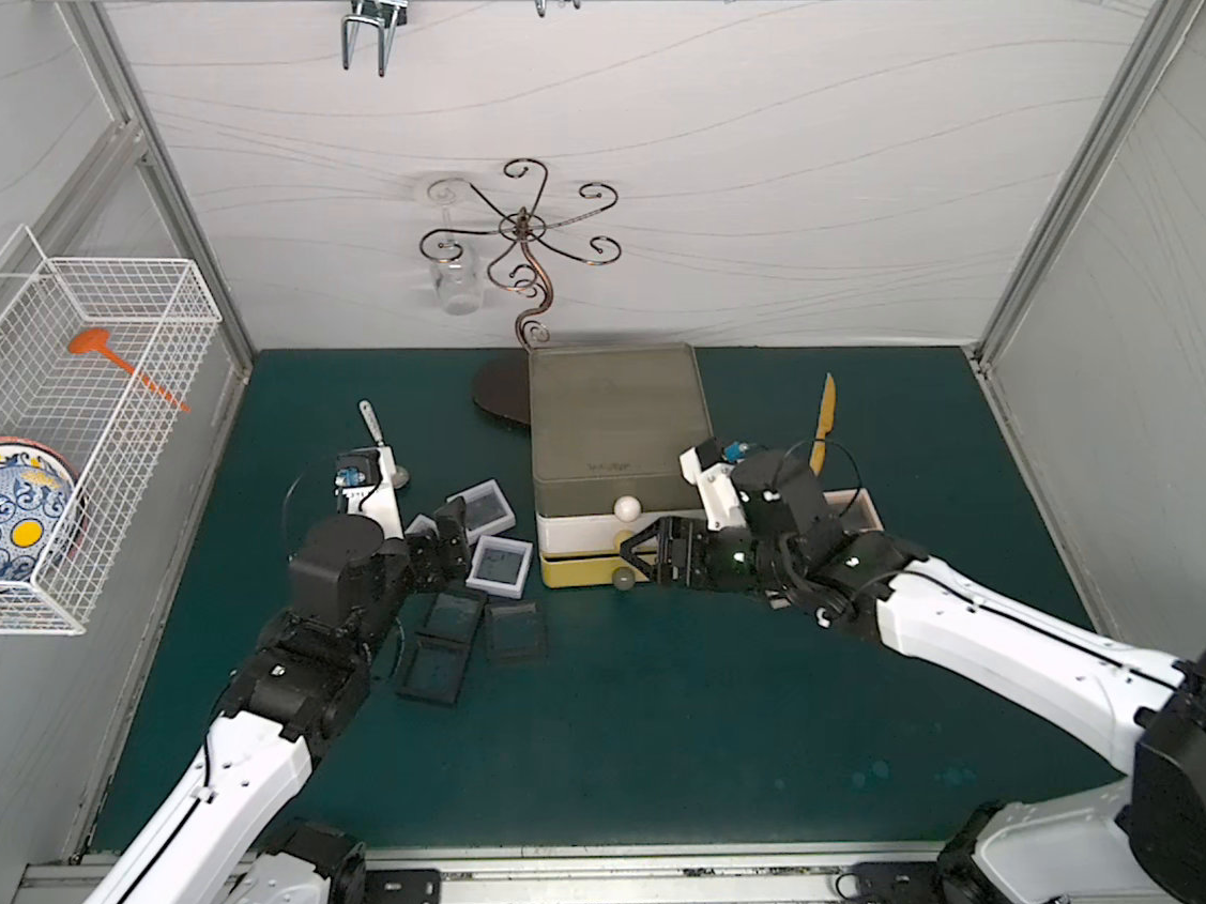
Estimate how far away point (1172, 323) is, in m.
0.892
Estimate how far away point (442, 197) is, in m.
0.941
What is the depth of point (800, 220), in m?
1.093
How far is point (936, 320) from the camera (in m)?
1.229
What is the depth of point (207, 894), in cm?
47.2
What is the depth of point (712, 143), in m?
0.994
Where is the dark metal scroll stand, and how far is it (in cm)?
(516, 267), 86.0 cm
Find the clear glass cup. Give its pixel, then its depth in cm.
(458, 294), 105.5 cm
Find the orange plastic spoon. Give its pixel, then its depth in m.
(93, 340), 0.797 m
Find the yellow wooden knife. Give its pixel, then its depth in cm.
(828, 392), 119.0 cm
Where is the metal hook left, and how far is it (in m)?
(383, 0), 0.801 m
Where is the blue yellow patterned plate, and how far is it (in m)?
(3, 510), 0.639 m
